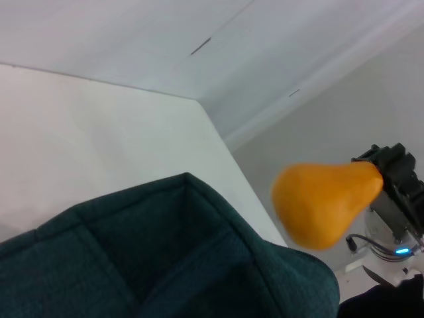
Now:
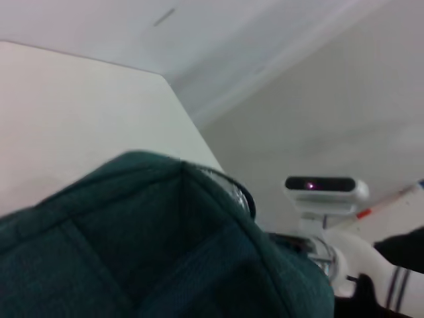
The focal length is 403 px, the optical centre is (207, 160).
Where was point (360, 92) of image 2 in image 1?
[396, 113]
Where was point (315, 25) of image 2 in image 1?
[349, 48]
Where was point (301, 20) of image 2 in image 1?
[335, 44]
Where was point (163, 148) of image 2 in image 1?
[197, 172]
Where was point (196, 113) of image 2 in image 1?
[229, 134]
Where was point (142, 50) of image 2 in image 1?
[178, 78]
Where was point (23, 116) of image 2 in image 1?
[68, 144]
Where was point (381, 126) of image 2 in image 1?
[419, 148]
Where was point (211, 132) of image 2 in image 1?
[243, 153]
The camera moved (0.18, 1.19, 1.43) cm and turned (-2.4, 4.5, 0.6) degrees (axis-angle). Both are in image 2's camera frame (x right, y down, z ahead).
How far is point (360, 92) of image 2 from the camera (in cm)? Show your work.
Same point in image 1: (396, 113)
Lens distortion: small
Without the rotation = (396, 113) rotated by (2.4, -4.5, -0.6) degrees = (359, 96)
Disparity in y = 96 - 92 = 4 px, too small to triangulate
Estimated depth ≈ 146.2 cm
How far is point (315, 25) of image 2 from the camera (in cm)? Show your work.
Same point in image 1: (349, 48)
Lens distortion: small
Without the rotation = (349, 48) rotated by (2.4, -4.5, -0.6) degrees = (315, 31)
Disparity in y = 31 - 25 = 6 px, too small to triangulate
Estimated depth ≈ 113.2 cm
